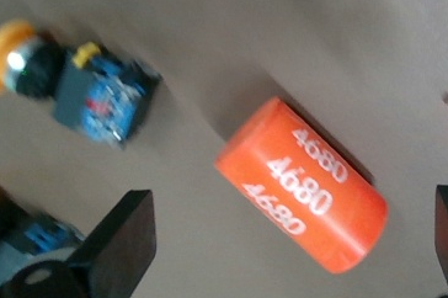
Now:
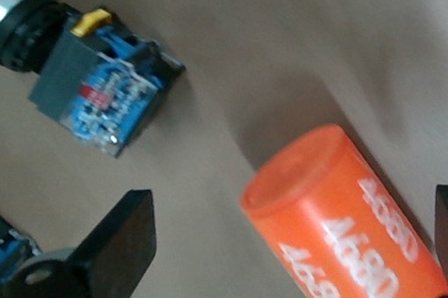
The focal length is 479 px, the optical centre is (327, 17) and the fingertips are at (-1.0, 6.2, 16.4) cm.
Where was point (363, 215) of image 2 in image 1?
[298, 154]
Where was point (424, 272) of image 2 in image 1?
[353, 189]
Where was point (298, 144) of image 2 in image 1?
[253, 116]
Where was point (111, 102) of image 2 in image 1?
[109, 109]
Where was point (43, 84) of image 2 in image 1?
[59, 105]
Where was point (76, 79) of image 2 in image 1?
[81, 96]
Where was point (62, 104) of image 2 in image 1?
[75, 117]
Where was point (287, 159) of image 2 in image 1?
[244, 127]
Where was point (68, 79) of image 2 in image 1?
[75, 98]
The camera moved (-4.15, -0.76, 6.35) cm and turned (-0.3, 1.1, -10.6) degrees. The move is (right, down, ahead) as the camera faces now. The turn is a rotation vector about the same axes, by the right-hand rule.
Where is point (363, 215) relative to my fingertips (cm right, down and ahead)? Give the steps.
Same point in image 1: (298, 154)
Lens distortion: small
With the camera's turn undone = (298, 154) rotated by (0.3, -1.1, 10.6) degrees = (264, 143)
Parallax in x = 264 - 363 = -99 px
Pixels from centre = 264 - 327 = -63 px
Depth = (focal length * move right - pixels from centre * move ahead) / parallax = (479 * (-4.15) - (-63) * 6.35) / (-99) = (-1987.85 - (-400.05)) / (-99) = -1587.8 / (-99) = 16.0 cm
Right of the camera = (x - centre x) * depth / focal length = (363 - 327) * 16.0 / 479 = 1.2 cm
Down from the camera = (y - centre y) * depth / focal length = (215 - 17) * 16.0 / 479 = 6.6 cm
Offset = (right, down, depth) - fingertips = (1.2, 6.6, 16.0) - (-1.0, 6.2, 16.4) = (2.2, 0.4, -0.4) cm
Between the fingers? maybe
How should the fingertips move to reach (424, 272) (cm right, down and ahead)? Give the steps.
Same point in image 1: (353, 189)
Lens distortion: small
With the camera's turn undone = (353, 189) rotated by (0.3, -1.1, 10.6) degrees = (312, 187)
Parallax in x = 312 - 424 = -112 px
Pixels from centre = 312 - 327 = -15 px
Depth = (focal length * move right - pixels from centre * move ahead) / parallax = (479 * (-4.15) - (-15) * 6.35) / (-112) = (-1987.85 - (-95.25)) / (-112) = -1892.6 / (-112) = 16.9 cm
Right of the camera = (x - centre x) * depth / focal length = (424 - 327) * 16.9 / 479 = 3.4 cm
Down from the camera = (y - centre y) * depth / focal length = (272 - 17) * 16.9 / 479 = 9.0 cm
Offset = (right, down, depth) - fingertips = (3.4, 9.0, 16.9) - (-1.0, 6.2, 16.4) = (4.4, 2.8, 0.5) cm
Between the fingers? no
